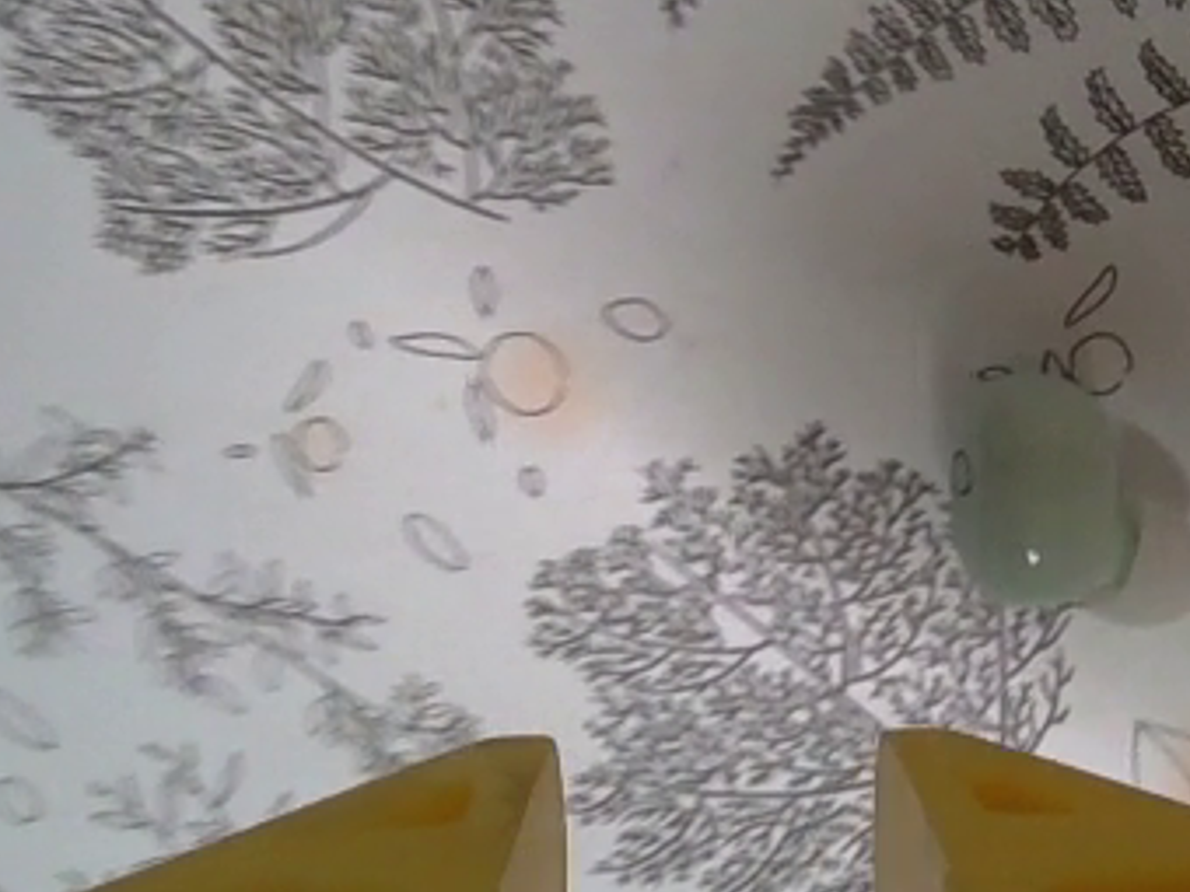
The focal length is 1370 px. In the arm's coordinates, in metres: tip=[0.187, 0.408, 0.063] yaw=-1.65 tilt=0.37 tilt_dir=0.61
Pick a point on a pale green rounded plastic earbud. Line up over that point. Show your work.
Pale green rounded plastic earbud: at (1037, 505)
Spot straight below the gripper: (824, 551)
Offset right in the picture ≈ 0.020 m
Offset up in the picture ≈ 0.010 m
Picture right, in the arm's axes = (cos(yaw), sin(yaw)) = (cos(-1.65), sin(-1.65)) = (-0.079, -0.997)
Picture up, in the arm's axes = (-sin(yaw), cos(yaw)) = (0.997, -0.079)
Move = offset right × picture right + offset up × picture up = 0.020 × (-0.079, -0.997) + 0.010 × (0.997, -0.079) = (0.008, -0.021) m
New position = tip + move = (0.187, 0.408) + (0.008, -0.021) = (0.195, 0.387) m
Length of the move = √(0.008² + (-0.021)²) = 0.022 m
Lined up before moving (within 0.02 m)? 0.022 ≥ 0.02, so no
